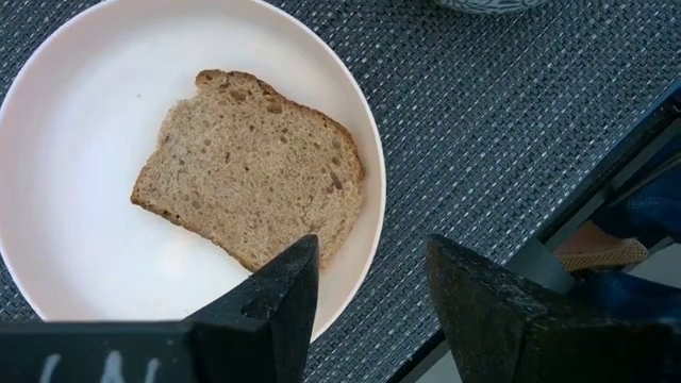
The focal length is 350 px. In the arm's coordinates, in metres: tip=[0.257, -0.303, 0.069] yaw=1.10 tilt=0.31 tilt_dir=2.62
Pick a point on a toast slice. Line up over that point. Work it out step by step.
Toast slice: at (250, 164)
Where the gripper would land: (361, 228)
Error right in the picture ≈ -0.057 m
Error up in the picture ≈ 0.032 m
Picture right, in the arm's axes = (cos(yaw), sin(yaw)) = (cos(1.10), sin(1.10)) = (0.454, 0.891)
Picture up, in the arm's axes = (-sin(yaw), cos(yaw)) = (-0.891, 0.454)
Move = error right × picture right + error up × picture up = -0.057 × (0.454, 0.891) + 0.032 × (-0.891, 0.454) = (-0.054, -0.036) m
Target = tip + move = (0.257, -0.303) + (-0.054, -0.036) = (0.203, -0.339) m
Distance to move = √((-0.054)² + (-0.036)²) = 0.065 m
Lined up before the move (within 0.02 m)? 0.065 ≥ 0.02, so no
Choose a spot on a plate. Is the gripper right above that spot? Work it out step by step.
Plate: at (64, 128)
Where the gripper would land: (361, 228)
Error right in the picture ≈ -0.147 m
Error up in the picture ≈ 0.049 m
Picture right, in the arm's axes = (cos(yaw), sin(yaw)) = (cos(1.10), sin(1.10)) = (0.454, 0.891)
Picture up, in the arm's axes = (-sin(yaw), cos(yaw)) = (-0.891, 0.454)
Move = error right × picture right + error up × picture up = -0.147 × (0.454, 0.891) + 0.049 × (-0.891, 0.454) = (-0.110, -0.109) m
Target = tip + move = (0.257, -0.303) + (-0.110, -0.109) = (0.147, -0.412) m
Distance to move = √((-0.110)² + (-0.109)²) = 0.155 m
Lined up (within 0.02 m)? 0.155 ≥ 0.02, so no
